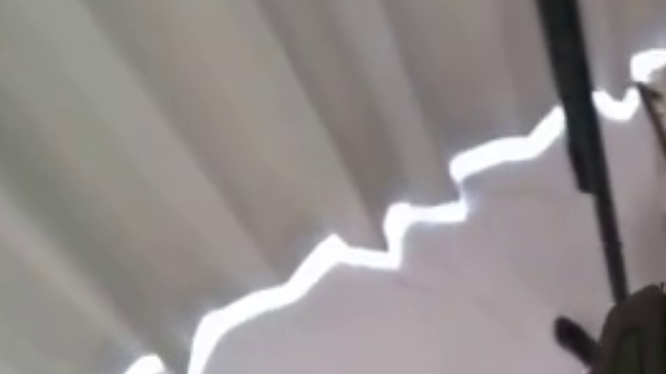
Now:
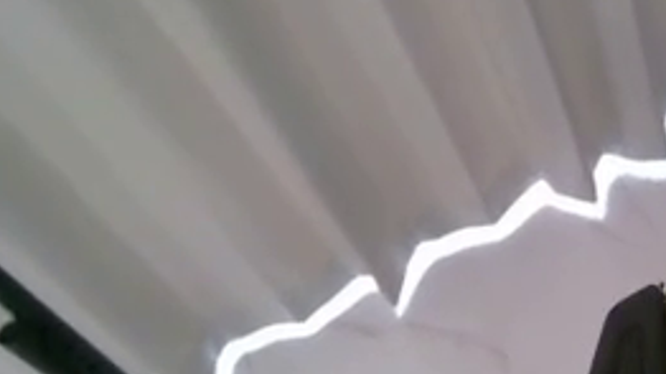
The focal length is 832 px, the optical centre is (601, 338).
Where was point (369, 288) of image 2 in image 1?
[154, 369]
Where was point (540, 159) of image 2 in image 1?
[325, 214]
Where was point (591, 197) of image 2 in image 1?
[383, 247]
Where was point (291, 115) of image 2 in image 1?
[34, 191]
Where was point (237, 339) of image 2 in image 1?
out of view
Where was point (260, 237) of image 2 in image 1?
[14, 330]
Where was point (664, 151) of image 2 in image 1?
[452, 195]
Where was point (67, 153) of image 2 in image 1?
out of view
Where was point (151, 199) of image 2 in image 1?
out of view
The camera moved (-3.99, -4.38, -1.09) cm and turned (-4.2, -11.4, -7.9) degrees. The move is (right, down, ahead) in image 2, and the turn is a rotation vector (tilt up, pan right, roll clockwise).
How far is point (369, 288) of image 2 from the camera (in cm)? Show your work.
Match in image 1: (154, 369)
Lens distortion: too large to triangulate
Estimated depth ≈ 151.6 cm
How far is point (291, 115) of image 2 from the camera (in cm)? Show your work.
Match in image 1: (34, 191)
Lens distortion: too large to triangulate
Estimated depth ≈ 125.3 cm
